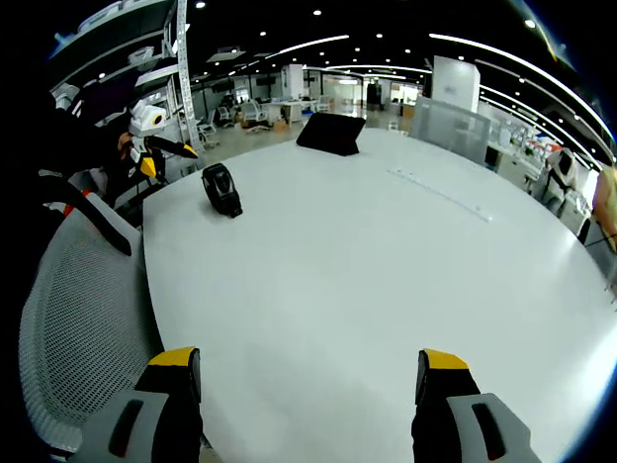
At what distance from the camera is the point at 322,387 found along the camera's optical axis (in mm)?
143

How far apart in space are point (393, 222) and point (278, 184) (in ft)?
0.844

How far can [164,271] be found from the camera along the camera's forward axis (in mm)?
260

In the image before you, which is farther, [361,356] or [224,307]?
[224,307]

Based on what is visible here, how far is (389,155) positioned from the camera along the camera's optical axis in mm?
594

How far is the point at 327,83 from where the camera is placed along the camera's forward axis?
4.958 metres

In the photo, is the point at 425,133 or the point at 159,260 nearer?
the point at 159,260

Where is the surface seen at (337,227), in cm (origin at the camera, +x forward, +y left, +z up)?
(32.0, -4.5, 0.7)

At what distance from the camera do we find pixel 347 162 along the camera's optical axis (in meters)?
0.542

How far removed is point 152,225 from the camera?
376mm

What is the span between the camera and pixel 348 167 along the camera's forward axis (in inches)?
20.13

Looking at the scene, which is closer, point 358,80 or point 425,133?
point 425,133

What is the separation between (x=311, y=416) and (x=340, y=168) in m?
0.499

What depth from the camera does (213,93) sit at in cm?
445.1

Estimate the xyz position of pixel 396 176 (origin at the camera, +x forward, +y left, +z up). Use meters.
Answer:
(0.469, -0.215, 0.137)

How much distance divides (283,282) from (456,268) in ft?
0.773

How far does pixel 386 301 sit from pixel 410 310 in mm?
30

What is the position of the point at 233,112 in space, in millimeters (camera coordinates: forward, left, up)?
(4640, 1950, 3181)

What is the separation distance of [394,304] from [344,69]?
22.934ft

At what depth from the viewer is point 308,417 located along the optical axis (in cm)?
12.0

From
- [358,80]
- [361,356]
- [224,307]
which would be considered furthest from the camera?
[358,80]

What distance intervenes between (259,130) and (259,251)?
177.08 inches

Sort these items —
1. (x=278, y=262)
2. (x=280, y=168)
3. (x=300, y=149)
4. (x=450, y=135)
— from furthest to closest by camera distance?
(x=450, y=135) > (x=300, y=149) > (x=280, y=168) > (x=278, y=262)
